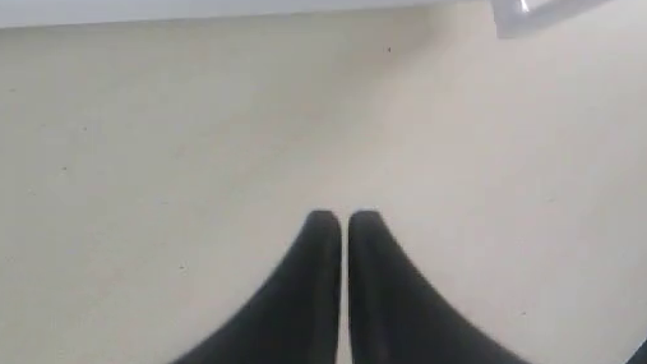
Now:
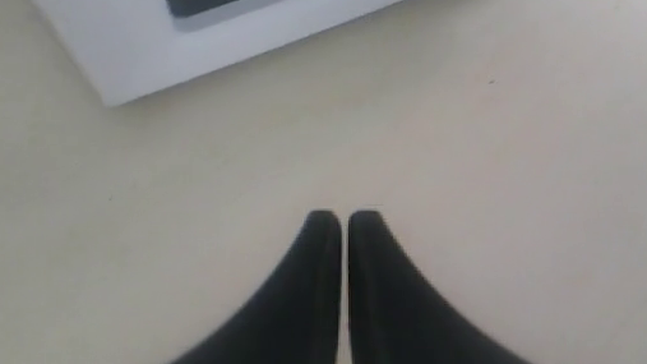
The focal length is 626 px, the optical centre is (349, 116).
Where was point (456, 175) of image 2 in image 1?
[338, 154]
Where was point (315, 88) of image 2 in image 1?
[179, 30]
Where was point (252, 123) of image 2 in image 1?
[90, 67]
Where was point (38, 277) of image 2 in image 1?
out of view
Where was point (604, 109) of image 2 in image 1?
[499, 90]
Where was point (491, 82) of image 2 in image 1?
[389, 47]
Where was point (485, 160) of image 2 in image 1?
[372, 138]
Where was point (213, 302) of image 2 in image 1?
[21, 299]
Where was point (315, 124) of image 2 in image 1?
[176, 77]
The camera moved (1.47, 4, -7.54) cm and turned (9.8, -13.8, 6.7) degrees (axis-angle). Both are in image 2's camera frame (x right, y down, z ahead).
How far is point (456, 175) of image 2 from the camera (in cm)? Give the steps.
In image 1: (338, 154)
Lens distortion: small
Corrected for the turn = (338, 154) rotated by (-9.8, 13.8, -6.7) degrees = (504, 258)
Parallax in y = 258 - 175 = 83 px
Pixels from centre = 258 - 116 = 142 px
Depth = (focal length × move down - pixels from centre × move ahead) / parallax = (626 × 4 - 142 × (-7.54)) / 83 = (2504 - (-1070.68)) / 83 = 3574.68 / 83 = 43.1 cm
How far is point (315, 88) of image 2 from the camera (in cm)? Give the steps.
In image 1: (179, 30)
Lens distortion: small
Corrected for the turn = (179, 30) rotated by (-9.8, 13.8, -6.7) degrees = (332, 150)
Parallax in y = 150 - 88 = 62 px
Pixels from centre = 150 - 116 = 34 px
Depth = (focal length × move down - pixels from centre × move ahead) / parallax = (626 × 4 - 34 × (-7.54)) / 62 = (2504 - (-256.36)) / 62 = 2760.36 / 62 = 44.5 cm
